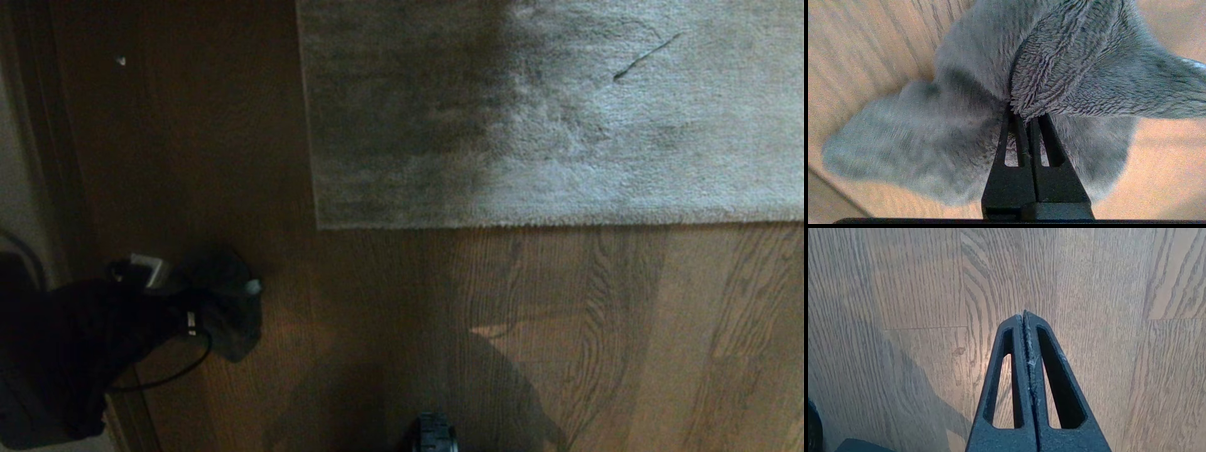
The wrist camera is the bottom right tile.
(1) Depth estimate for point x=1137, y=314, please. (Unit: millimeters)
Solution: 466 millimeters
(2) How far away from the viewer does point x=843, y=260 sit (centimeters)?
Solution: 42.9 centimeters
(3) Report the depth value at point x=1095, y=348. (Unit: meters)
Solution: 0.486 meters
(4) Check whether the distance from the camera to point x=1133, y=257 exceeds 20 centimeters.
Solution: Yes
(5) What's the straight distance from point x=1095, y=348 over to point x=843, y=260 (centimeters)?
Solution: 37.4 centimeters
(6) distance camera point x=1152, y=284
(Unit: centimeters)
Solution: 44.9 centimeters
